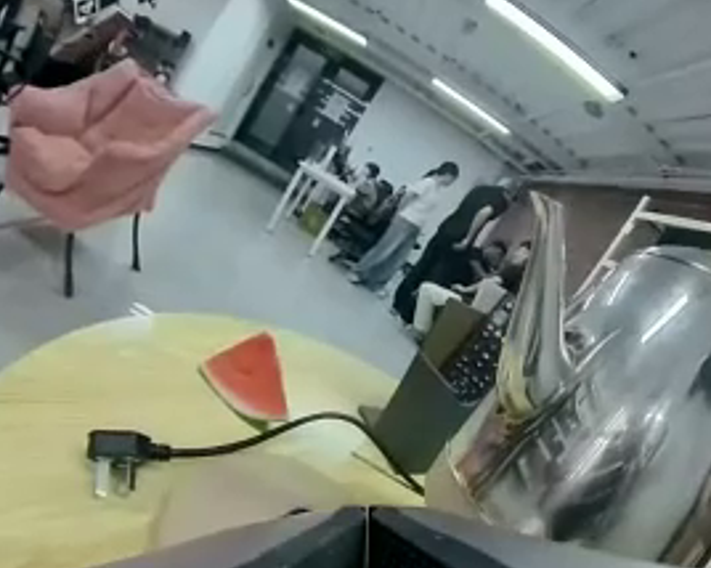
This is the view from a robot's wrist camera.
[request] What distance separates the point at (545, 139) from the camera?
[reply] 514.0 cm.
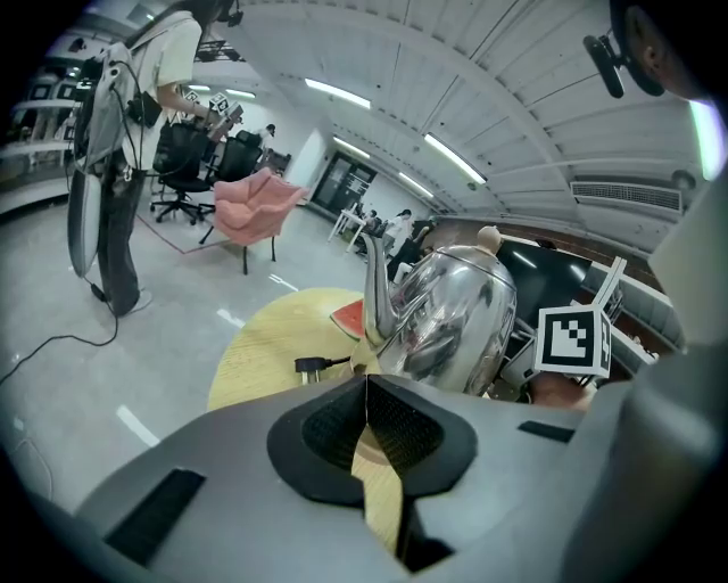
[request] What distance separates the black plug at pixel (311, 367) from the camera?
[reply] 18.6 cm.
